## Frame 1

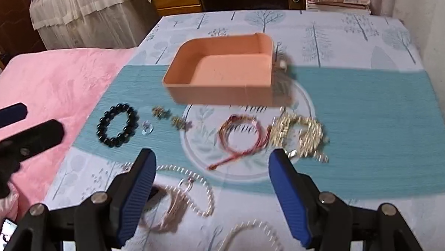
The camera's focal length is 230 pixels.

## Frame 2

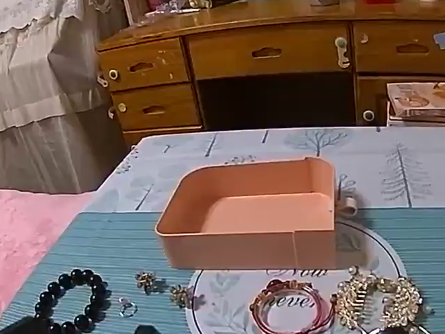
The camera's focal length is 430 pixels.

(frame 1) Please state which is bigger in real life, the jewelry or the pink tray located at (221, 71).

the pink tray

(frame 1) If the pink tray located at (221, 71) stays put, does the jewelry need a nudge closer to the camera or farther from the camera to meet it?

farther

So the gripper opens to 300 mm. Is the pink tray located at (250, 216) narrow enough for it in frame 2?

yes

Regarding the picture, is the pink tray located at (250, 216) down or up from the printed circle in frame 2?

up

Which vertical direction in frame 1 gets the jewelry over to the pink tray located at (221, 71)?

up

